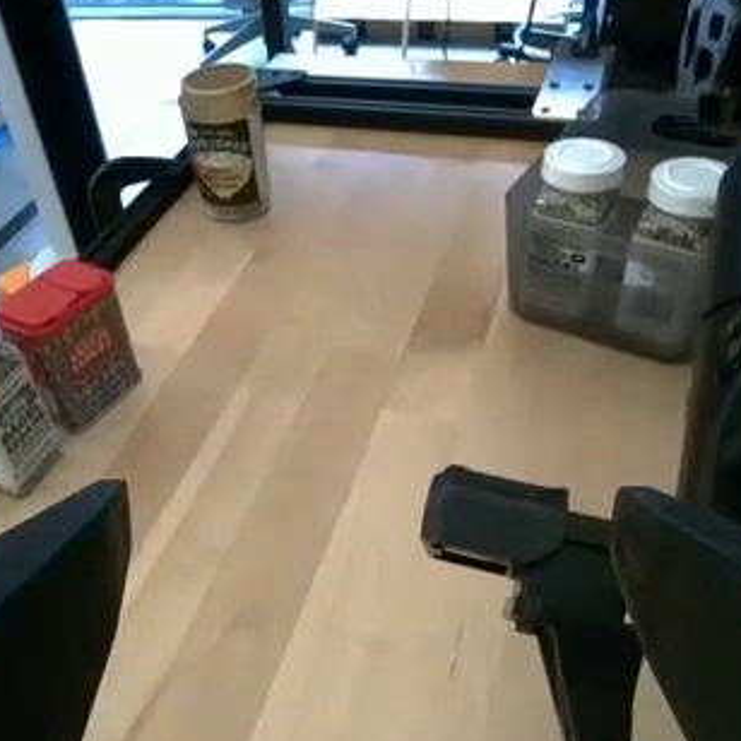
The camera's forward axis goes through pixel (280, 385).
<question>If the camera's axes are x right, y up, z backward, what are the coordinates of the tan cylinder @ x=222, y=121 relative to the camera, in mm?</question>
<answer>(-44, 199, -586)</answer>
